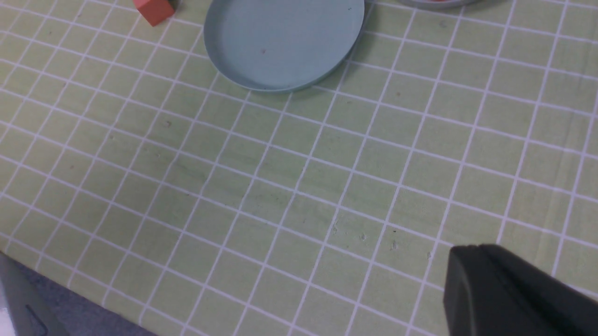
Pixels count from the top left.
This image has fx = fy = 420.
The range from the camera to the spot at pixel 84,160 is 0.494 m.
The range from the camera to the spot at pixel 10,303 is 0.452 m.
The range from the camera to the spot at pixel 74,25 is 0.568 m.
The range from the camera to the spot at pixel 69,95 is 0.531 m.
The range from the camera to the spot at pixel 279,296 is 0.399 m.
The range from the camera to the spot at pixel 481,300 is 0.087 m.
